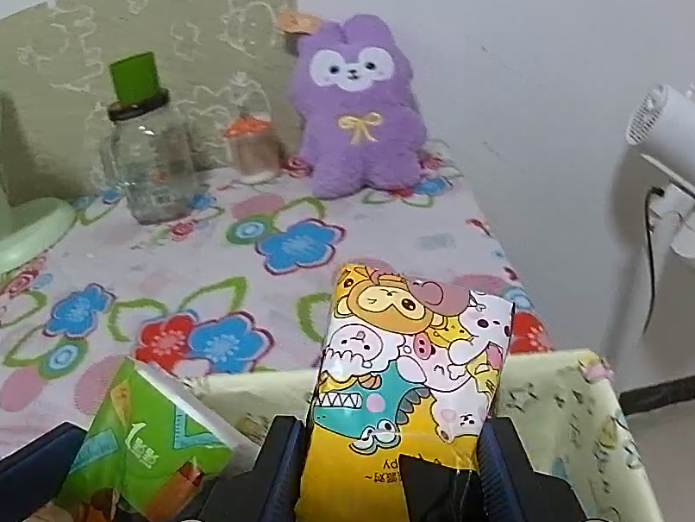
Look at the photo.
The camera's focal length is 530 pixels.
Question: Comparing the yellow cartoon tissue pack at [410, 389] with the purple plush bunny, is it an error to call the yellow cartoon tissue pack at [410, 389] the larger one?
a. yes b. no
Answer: a. yes

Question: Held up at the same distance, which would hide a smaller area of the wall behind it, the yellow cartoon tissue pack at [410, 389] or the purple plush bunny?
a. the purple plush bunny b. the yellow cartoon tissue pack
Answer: b. the yellow cartoon tissue pack

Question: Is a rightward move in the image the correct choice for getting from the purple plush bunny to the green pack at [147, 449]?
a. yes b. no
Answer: b. no

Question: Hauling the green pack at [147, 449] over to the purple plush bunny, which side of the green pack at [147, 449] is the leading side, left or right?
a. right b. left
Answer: a. right

